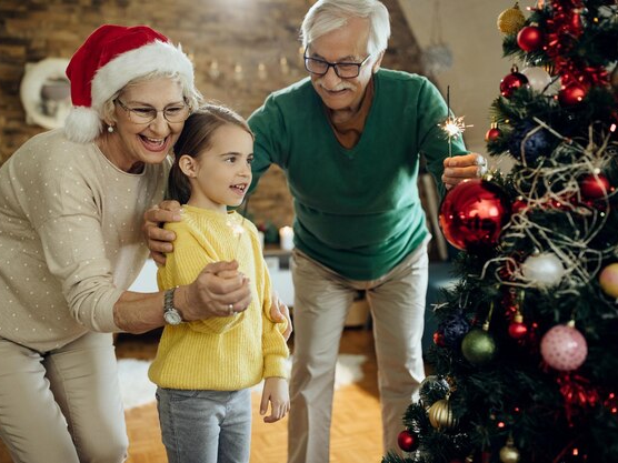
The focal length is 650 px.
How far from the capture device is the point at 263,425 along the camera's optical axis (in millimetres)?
2841

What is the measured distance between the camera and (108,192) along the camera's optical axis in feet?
4.81

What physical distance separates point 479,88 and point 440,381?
8.89 feet

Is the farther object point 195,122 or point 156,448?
point 156,448

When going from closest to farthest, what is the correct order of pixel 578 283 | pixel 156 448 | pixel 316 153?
pixel 578 283 < pixel 316 153 < pixel 156 448

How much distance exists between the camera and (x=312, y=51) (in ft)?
5.77

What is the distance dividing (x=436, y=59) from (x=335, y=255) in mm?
2690

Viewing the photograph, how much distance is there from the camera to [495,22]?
3.31 meters

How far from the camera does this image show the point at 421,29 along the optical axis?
4335mm

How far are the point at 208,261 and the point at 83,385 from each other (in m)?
0.53

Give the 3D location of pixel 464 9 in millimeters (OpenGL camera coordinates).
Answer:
(826, 1186, -3497)

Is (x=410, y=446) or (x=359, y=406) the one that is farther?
(x=359, y=406)

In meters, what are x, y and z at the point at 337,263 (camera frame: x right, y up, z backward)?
(0.09, -0.10, -2.03)

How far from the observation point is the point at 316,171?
1.92m

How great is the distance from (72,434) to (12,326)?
1.03 feet

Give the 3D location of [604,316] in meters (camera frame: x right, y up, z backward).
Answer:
(0.47, -0.14, -1.05)

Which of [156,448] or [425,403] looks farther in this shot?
[156,448]

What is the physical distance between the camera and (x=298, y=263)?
211 centimetres

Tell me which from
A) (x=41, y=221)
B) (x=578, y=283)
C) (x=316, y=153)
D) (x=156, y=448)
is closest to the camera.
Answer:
(x=578, y=283)

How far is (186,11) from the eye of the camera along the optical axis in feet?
14.8

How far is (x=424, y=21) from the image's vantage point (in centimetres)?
423

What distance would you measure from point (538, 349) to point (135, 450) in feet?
6.35

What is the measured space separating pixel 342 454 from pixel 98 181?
63.7 inches
